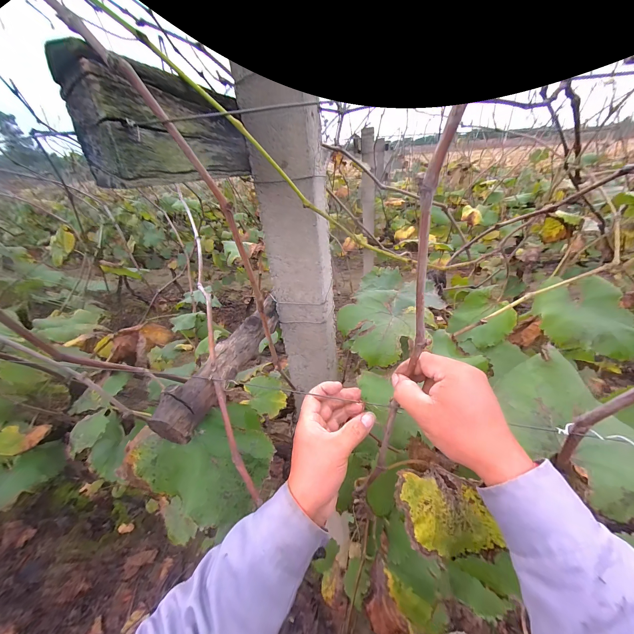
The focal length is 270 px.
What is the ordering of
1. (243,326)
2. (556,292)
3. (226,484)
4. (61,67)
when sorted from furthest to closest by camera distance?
(556,292), (243,326), (226,484), (61,67)

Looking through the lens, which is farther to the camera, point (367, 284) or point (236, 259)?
point (236, 259)

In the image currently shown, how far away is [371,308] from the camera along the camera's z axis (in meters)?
0.451

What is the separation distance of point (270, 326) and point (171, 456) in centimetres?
25.1

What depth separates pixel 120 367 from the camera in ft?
1.456

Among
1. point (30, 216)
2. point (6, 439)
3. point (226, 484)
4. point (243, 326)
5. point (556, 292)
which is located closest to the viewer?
point (226, 484)

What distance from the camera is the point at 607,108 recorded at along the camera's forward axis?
0.685 meters

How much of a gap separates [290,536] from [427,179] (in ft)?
1.102

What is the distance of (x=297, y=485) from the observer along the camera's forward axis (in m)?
0.285

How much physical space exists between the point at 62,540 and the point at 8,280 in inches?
48.28

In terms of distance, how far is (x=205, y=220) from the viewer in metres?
2.099

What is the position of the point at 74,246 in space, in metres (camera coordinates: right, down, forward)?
(-0.896, -0.261, 0.993)

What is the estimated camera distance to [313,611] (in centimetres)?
102.8

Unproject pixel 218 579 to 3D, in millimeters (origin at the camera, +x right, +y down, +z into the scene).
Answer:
(-96, 254, 261)

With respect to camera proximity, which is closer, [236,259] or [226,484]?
[226,484]

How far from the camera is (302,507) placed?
271mm

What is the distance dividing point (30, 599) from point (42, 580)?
0.184 ft

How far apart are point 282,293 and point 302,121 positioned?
27.6 centimetres

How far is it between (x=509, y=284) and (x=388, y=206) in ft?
3.280

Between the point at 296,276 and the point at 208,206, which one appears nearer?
the point at 296,276

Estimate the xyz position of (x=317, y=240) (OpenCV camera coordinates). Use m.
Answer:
(0.001, -0.130, 0.453)

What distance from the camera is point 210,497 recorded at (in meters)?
0.353

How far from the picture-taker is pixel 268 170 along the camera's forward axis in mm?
397
